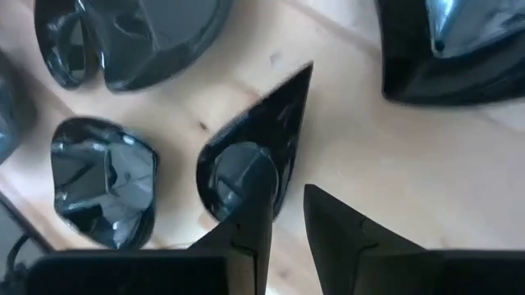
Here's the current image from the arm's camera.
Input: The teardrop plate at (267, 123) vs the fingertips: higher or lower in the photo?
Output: Higher.
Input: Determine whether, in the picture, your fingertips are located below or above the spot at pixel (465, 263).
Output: Above.
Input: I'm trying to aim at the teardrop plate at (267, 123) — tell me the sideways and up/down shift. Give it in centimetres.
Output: Left 0.9 cm, then up 2.5 cm.
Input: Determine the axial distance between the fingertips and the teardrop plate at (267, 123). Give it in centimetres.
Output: 2.0 cm.
